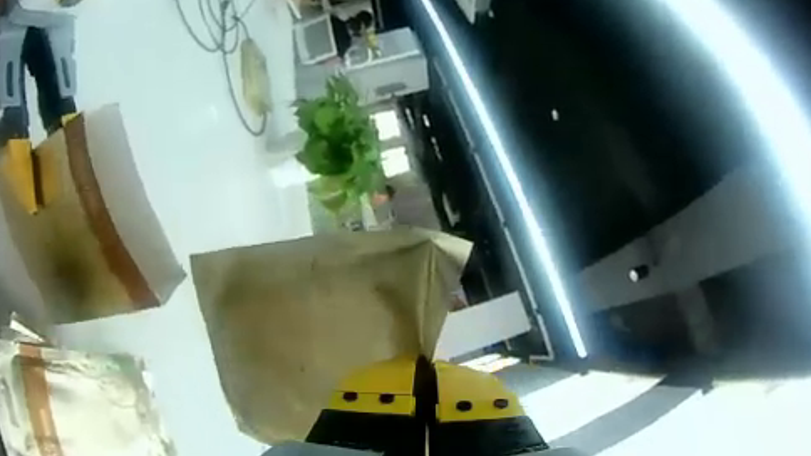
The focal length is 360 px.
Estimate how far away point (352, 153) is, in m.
0.82
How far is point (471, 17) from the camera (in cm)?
378.0
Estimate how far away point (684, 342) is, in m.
2.24
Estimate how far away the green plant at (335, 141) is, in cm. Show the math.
Real size ~ 26.9 cm
Opposite edges: (313, 100), (363, 195)
Size in the image = sqrt((363 - 313)**2 + (195 - 100)**2) = 107 px
Depth = focal length * real size / size in the image = 360 * 26.9 / 107 = 90.5 cm
